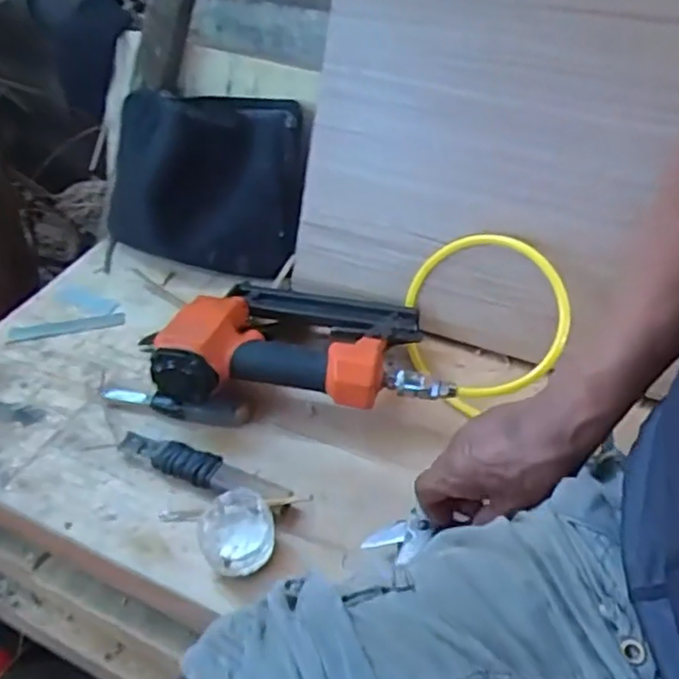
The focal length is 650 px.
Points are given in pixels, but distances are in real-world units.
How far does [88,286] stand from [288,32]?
38.0cm

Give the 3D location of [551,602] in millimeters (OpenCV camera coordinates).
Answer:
(105, 131, 325)

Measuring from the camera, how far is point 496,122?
56.9cm

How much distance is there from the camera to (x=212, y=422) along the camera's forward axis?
22.94 inches

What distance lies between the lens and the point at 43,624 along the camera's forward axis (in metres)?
0.594

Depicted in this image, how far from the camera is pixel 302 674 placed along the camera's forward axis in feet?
1.015

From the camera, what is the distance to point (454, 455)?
1.441 ft

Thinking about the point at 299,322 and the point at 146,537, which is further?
the point at 299,322

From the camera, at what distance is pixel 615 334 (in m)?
0.379

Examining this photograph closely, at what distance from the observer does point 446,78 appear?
0.578 m

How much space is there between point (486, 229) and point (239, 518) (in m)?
0.333

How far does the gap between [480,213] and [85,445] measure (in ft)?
1.347

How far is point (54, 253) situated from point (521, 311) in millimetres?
1019

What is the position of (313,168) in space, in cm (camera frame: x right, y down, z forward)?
(-2.7, -17.5, 66.8)

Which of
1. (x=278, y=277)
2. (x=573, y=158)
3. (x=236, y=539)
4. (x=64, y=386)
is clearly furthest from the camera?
(x=278, y=277)

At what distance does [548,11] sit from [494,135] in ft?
0.338

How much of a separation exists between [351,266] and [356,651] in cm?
41.6

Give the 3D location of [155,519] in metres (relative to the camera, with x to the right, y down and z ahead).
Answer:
(-0.145, 0.142, 0.516)

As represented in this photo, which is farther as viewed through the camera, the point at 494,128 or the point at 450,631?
the point at 494,128

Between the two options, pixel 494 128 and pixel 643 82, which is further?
pixel 494 128

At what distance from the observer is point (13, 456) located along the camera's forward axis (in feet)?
1.874

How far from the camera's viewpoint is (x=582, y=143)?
1.785 feet

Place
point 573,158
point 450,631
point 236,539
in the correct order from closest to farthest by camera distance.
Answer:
point 450,631
point 236,539
point 573,158
